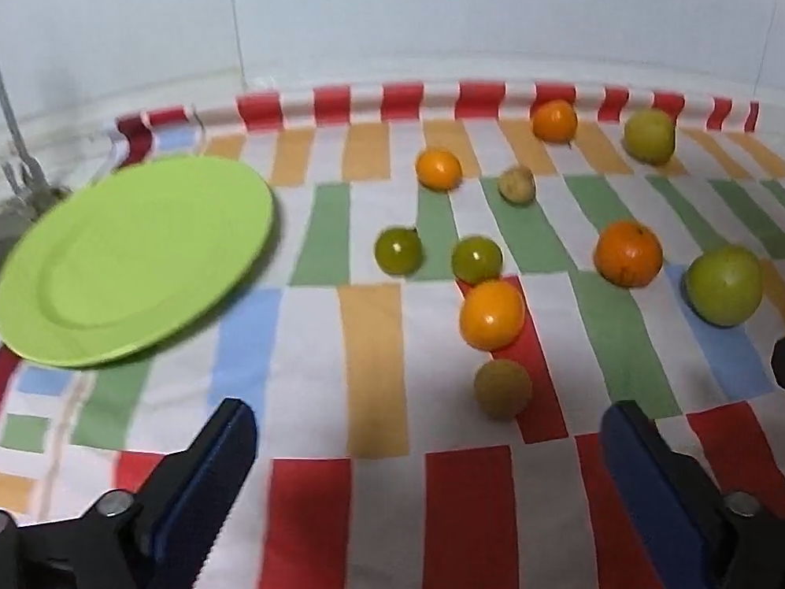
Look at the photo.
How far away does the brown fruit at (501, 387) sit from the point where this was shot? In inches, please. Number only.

8.2

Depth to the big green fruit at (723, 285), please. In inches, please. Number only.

9.2

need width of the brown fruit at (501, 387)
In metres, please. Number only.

0.027

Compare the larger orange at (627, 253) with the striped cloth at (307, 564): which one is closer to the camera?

striped cloth

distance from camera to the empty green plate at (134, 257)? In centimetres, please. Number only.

29.2

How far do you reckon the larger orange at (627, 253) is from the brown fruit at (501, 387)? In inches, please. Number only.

4.7

